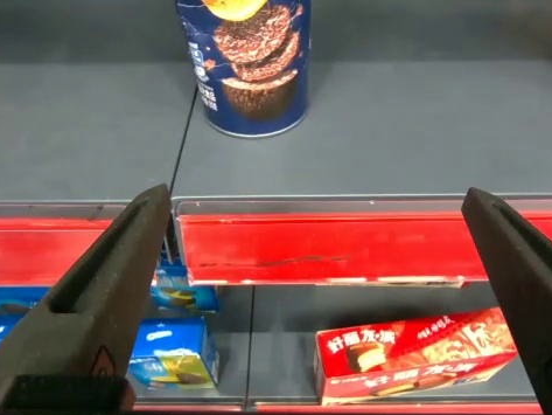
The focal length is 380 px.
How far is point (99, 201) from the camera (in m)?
0.205
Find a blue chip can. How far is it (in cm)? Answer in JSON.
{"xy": [249, 34], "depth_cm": 19.5}
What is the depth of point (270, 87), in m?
0.217
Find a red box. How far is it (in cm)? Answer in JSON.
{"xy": [381, 360], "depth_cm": 45.1}
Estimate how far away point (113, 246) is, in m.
0.092
